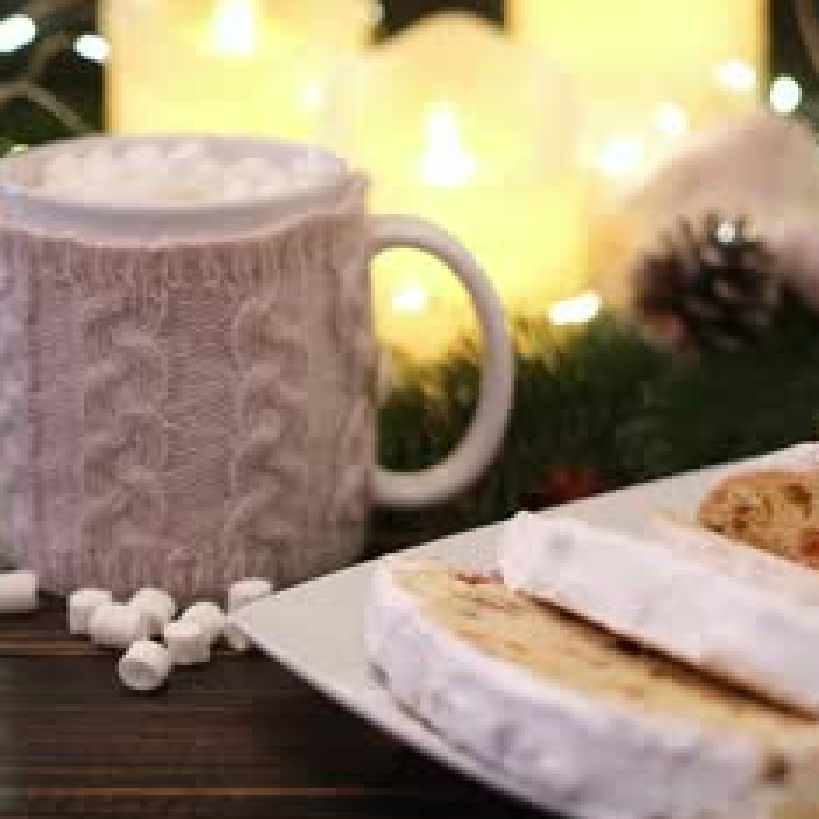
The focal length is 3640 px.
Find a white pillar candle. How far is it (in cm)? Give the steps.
Position in the image: (463, 169)
Edge pixels: (435, 15), (470, 327)
Apparent size = √((470 - 435)² + (327 - 15)²) = 314 px
Actual size ≈ 8.9 cm
Distance from the camera = focal length · actual size / apparent size = 3640 · 8.9 / 314 = 103.2 cm
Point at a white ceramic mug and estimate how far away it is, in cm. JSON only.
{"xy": [197, 369], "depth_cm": 85.7}
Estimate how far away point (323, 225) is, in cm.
86.9
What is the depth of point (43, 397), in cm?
86.8
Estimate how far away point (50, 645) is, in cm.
86.1
